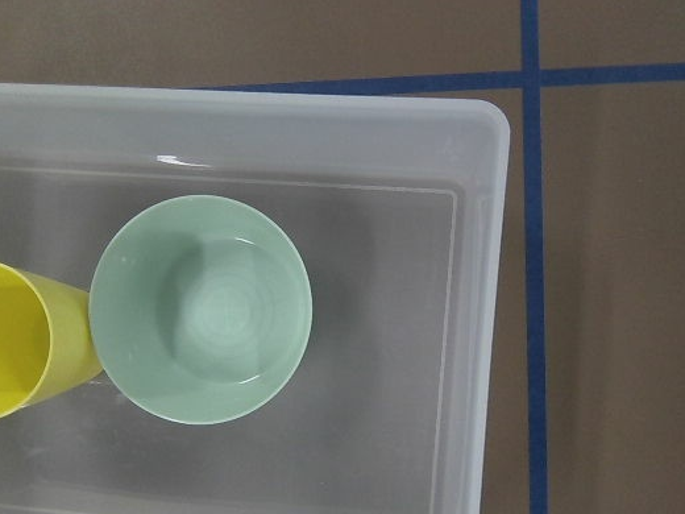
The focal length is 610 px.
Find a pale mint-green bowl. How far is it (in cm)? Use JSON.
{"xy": [203, 303], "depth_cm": 36.2}
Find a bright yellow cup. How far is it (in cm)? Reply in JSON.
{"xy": [21, 347], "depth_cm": 34.3}
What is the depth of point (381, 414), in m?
0.353
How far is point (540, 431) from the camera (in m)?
0.346
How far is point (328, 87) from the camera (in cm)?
36.1
